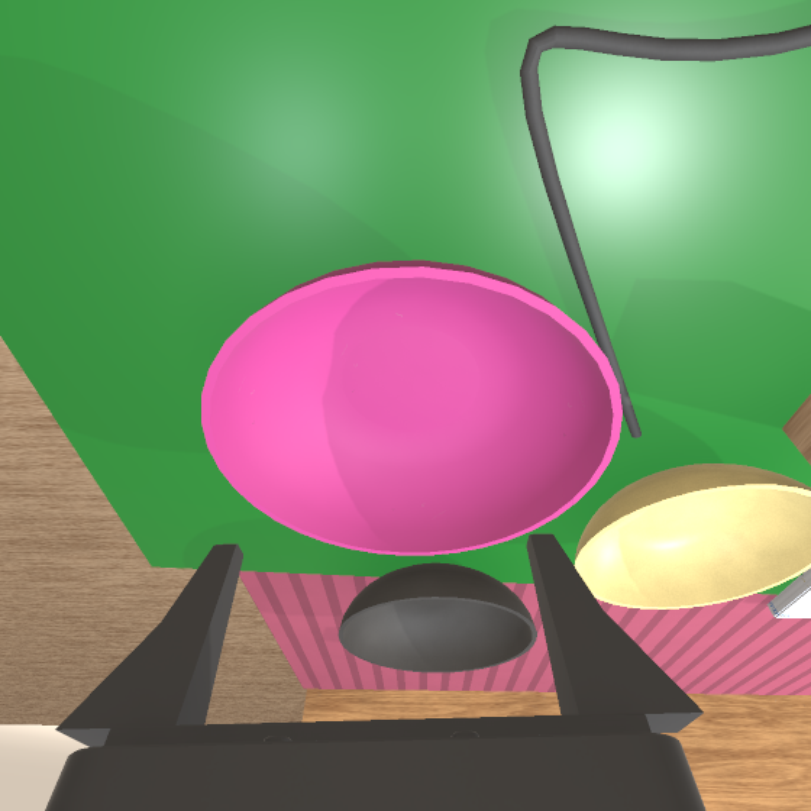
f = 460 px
Query: lateral offset of the bowl located at (697, 538) from the gripper fingers? Round it.
Result: Right: 18 centimeters
Query: Quick sanity check: is the bowl located at (436, 623) closer than 18 centimeters to the end effector tips?
Result: No
Query: Is my end effector aligned on the bowl located at (412, 409) inside 4 centimeters?
Result: Yes
